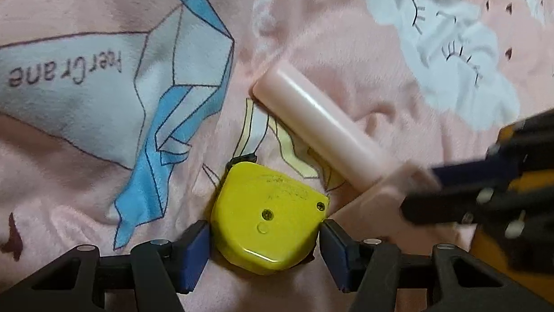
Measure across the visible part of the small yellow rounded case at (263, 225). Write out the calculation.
True size ≈ 4.6 cm
Edges: (247, 269), (284, 174)
Size in the image = √((284 - 247)² + (269 - 174)²) = 102 px
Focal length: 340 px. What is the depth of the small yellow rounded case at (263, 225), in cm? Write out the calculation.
Depth = focal length × true size / size in the image = 340 × 4.6 / 102 = 15.3 cm
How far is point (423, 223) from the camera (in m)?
0.166
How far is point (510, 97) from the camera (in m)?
0.291
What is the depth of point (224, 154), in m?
0.174
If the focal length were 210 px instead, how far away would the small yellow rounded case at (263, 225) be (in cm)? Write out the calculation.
Depth = focal length × true size / size in the image = 210 × 4.6 / 102 = 9.5 cm
